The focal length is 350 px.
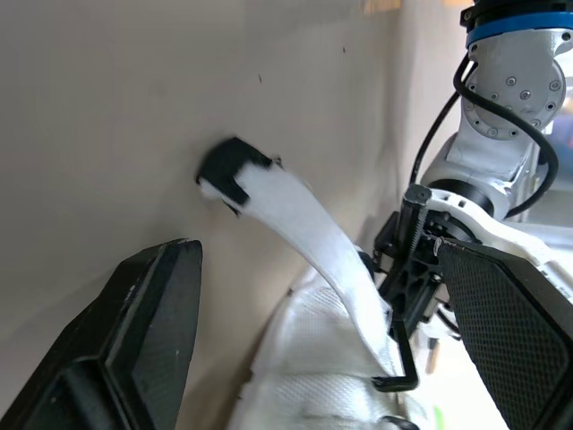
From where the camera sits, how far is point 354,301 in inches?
4.51

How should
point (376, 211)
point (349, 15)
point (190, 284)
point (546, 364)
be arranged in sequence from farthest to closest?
point (376, 211) → point (349, 15) → point (190, 284) → point (546, 364)

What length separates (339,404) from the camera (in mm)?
115

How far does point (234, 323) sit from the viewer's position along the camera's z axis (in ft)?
0.40

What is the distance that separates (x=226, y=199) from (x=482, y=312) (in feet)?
0.23

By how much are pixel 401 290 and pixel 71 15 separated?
0.599 ft

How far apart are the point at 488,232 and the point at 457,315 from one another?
117mm

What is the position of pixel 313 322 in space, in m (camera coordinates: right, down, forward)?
(0.011, 0.044, 0.143)

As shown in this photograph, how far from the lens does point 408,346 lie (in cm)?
13.1

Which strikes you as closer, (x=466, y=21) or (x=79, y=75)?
(x=79, y=75)

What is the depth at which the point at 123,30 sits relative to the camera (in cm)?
7.5

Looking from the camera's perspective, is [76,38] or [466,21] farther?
[466,21]

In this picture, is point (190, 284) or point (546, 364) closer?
point (546, 364)

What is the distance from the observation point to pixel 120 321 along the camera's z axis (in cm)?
6.2

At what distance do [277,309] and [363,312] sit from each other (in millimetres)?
45

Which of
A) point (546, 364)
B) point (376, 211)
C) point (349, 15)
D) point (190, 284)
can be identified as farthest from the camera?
point (376, 211)

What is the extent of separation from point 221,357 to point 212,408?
0.02m

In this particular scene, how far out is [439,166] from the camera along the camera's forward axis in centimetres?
24.2

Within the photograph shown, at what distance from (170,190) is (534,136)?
8.47 inches

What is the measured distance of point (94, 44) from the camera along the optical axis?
0.07 m

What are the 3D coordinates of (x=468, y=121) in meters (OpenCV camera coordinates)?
(0.122, -0.063, 0.232)

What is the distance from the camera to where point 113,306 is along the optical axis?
6.4 cm

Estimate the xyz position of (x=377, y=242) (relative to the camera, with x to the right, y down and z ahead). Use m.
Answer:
(0.057, 0.016, 0.218)
